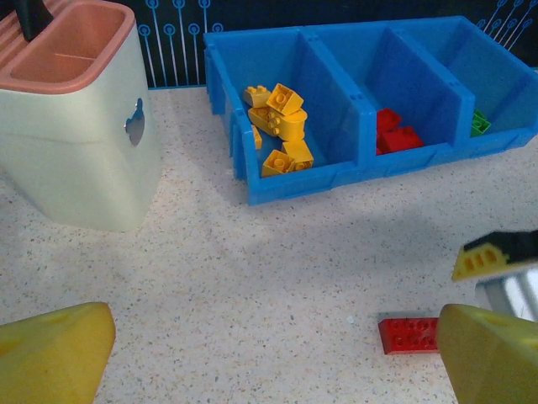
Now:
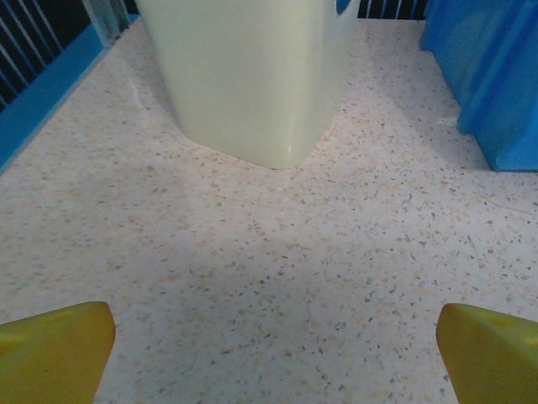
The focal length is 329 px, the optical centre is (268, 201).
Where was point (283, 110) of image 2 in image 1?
[117, 204]
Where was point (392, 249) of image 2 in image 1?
[201, 266]
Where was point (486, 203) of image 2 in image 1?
[252, 224]
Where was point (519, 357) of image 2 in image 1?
on the gripper
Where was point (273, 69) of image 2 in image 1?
[103, 189]
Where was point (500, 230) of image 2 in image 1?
[259, 238]
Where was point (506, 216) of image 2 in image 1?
[262, 229]
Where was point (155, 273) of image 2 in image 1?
hidden
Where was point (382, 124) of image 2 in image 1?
[191, 182]
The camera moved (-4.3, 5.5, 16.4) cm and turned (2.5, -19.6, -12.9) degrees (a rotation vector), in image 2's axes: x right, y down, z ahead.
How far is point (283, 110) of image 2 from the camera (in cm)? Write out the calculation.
Match in image 1: (117, 204)
Lens distortion: small
Corrected for the turn = (117, 204) rotated by (-2.5, 19.6, 12.9) degrees = (239, 199)
Disparity in y = 199 - 110 = 89 px
Pixels from centre = 199 - 201 = -2 px
Depth = (focal length * move down - pixels from centre * move ahead) / disparity = (329 * 5.5 - (-2) * 16.4) / 89 = (1809.5 - (-32.8)) / 89 = 1842.3 / 89 = 20.7 cm
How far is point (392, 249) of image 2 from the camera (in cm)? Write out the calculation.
Match in image 1: (201, 266)
Lens distortion: small
Corrected for the turn = (201, 266) rotated by (-2.5, 19.6, 12.9) degrees = (299, 276)
Disparity in x = 299 - 392 = -93 px
Pixels from centre = 299 - 268 = 31 px
Depth = (focal length * move right - pixels from centre * move ahead) / disparity = (329 * (-4.3) - 31 * 16.4) / (-93) = (-1414.7 - 508.4) / (-93) = -1923.1 / (-93) = 20.7 cm
